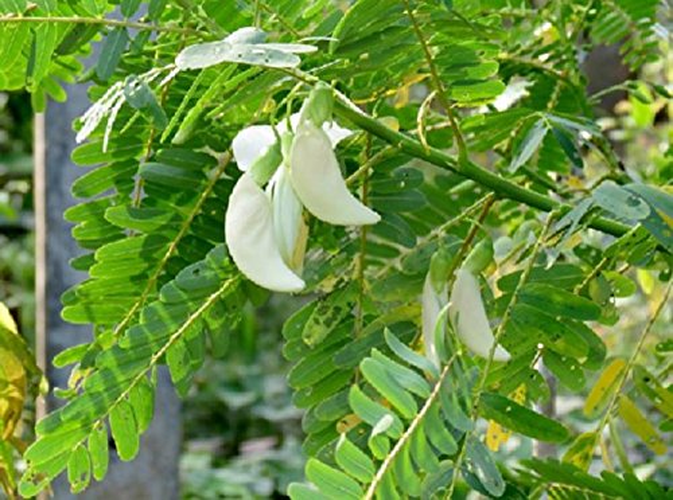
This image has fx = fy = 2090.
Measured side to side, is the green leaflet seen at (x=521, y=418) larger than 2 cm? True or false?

false

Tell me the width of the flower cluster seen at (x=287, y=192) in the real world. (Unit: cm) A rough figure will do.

5 cm

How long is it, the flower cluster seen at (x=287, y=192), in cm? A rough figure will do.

8 cm

